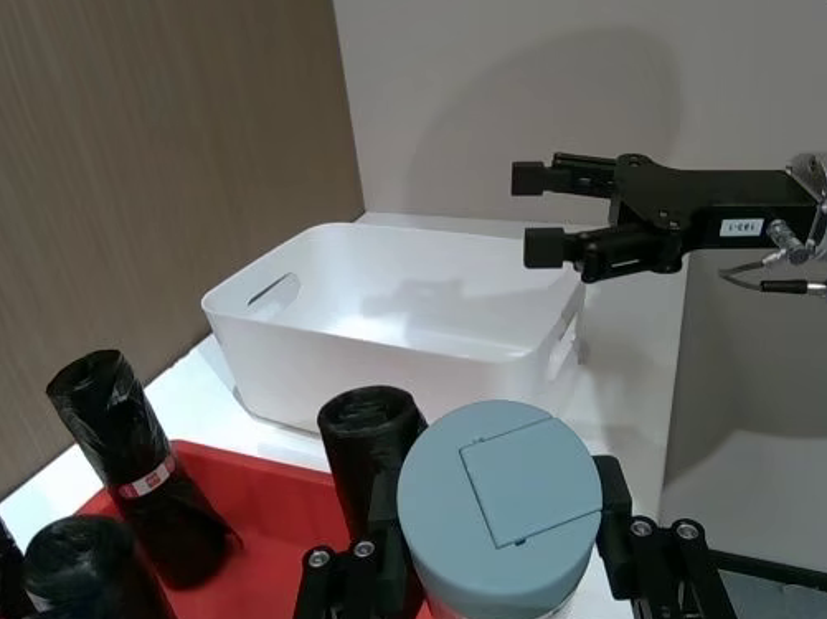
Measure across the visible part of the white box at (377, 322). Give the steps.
Physical span ~ 30.9 cm
Edges: (216, 336), (581, 305)
Span in pixels = sqrt((581 - 216)**2 + (336 - 305)**2) = 366 px
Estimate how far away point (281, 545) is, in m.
0.446
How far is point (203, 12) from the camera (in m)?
0.672
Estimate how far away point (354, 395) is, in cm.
33.3
